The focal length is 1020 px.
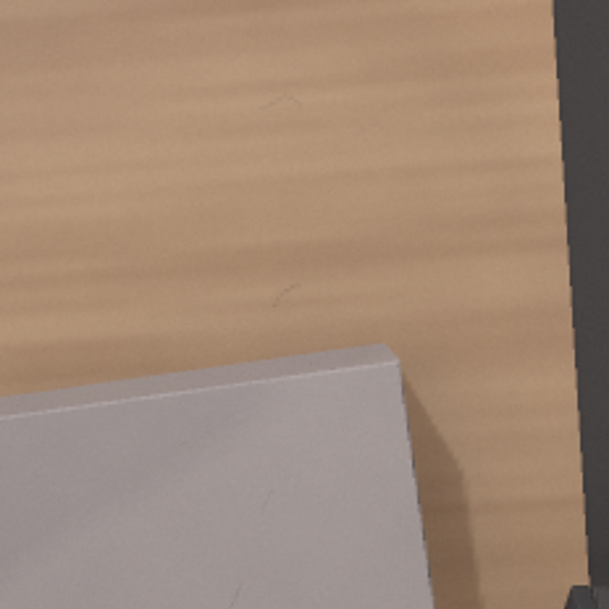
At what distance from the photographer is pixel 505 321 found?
137mm

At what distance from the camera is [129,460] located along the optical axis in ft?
0.39

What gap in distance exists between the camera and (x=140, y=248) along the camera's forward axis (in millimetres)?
136

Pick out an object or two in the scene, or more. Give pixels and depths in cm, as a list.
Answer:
- block (158, 534): 11.9 cm

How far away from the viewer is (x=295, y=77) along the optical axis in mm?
134

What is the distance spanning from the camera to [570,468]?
0.14 m
